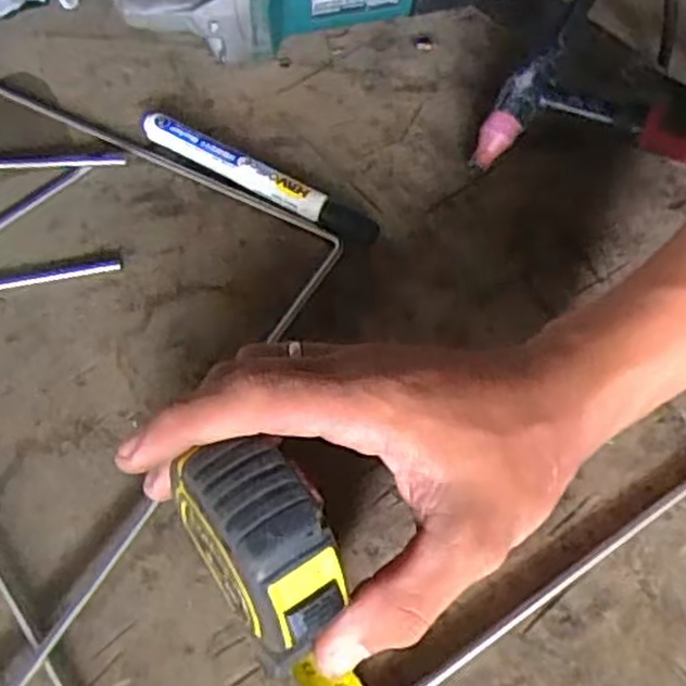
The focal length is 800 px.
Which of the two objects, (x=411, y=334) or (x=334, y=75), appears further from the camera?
(x=334, y=75)

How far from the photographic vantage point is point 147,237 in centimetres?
38.9

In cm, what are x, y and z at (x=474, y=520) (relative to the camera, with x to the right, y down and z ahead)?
(4.2, 5.7, 26.3)

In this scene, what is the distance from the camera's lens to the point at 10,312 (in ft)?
1.188

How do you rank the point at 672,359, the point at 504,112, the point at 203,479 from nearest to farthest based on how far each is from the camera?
1. the point at 203,479
2. the point at 672,359
3. the point at 504,112

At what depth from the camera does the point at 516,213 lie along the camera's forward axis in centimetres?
39.7

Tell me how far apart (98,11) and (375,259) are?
26.1 cm

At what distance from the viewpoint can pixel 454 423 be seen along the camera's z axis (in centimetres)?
26.7

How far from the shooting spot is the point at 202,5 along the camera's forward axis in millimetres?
410

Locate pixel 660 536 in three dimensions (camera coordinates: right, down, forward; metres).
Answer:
(0.117, 0.071, 0.307)

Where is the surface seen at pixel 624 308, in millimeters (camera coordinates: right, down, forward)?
(99, -12, 288)

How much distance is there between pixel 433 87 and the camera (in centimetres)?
44.9

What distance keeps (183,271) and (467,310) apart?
0.440 ft

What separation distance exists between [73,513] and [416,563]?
139 millimetres

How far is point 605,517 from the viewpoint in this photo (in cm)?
31.1

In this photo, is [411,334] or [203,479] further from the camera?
[411,334]

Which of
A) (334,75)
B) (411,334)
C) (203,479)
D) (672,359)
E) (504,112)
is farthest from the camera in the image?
(334,75)

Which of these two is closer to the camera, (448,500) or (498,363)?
(448,500)

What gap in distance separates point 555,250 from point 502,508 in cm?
16.1

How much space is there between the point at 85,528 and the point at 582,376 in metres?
0.194

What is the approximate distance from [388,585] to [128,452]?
92 mm

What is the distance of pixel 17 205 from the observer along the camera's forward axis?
39.8 cm

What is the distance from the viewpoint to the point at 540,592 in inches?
11.53
